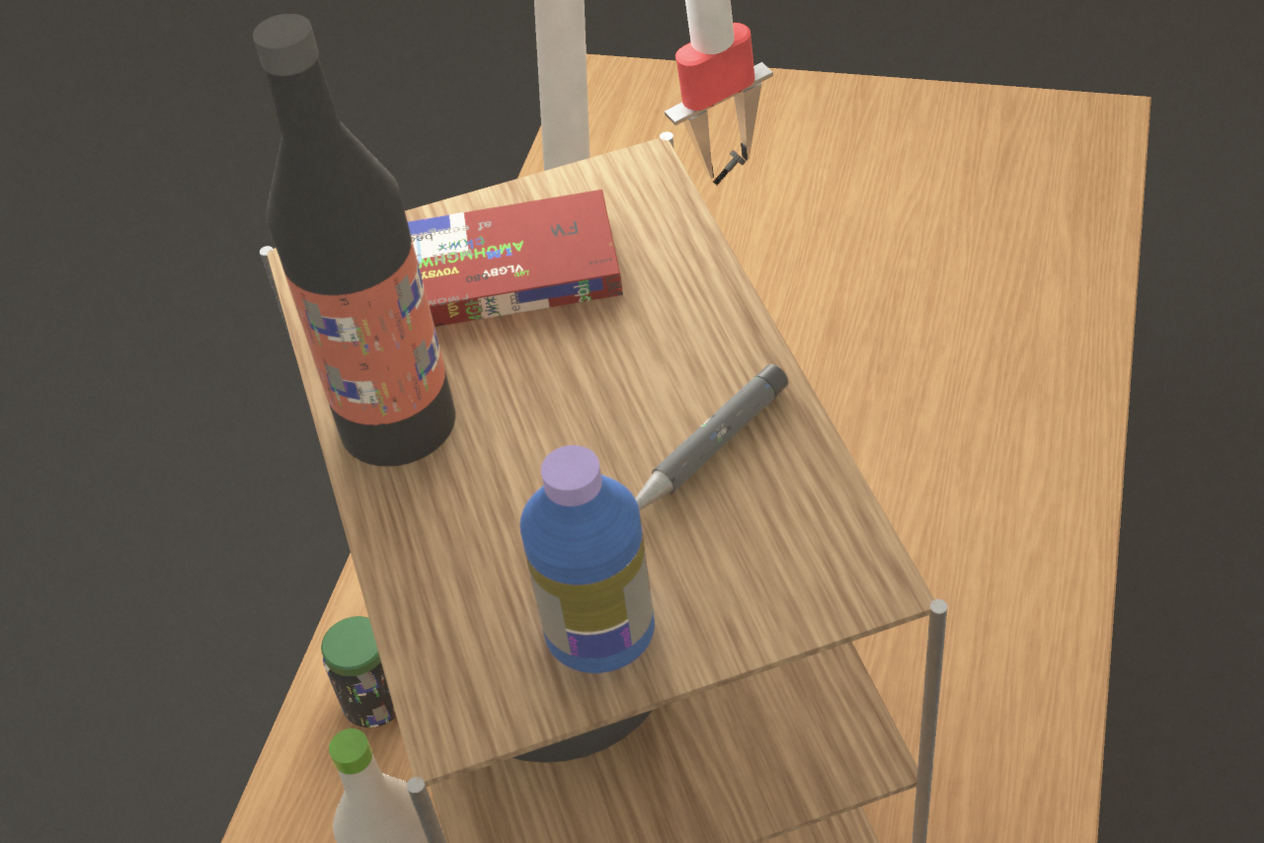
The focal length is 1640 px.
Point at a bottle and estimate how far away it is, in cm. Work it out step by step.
Pixel: (351, 265)
Opposite edges: (280, 260), (406, 218)
Apparent span = √((406 - 280)² + (260 - 218)²) = 133 px
True span ≈ 7.4 cm
Distance = focal length · true span / apparent span = 1640 · 7.4 / 133 = 91.2 cm
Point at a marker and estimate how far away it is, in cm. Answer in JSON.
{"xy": [713, 434], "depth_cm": 100.7}
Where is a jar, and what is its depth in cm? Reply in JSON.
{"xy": [357, 672], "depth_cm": 153.2}
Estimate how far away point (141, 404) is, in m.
3.047
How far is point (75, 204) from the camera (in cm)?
345.8
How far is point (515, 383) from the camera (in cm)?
107.5
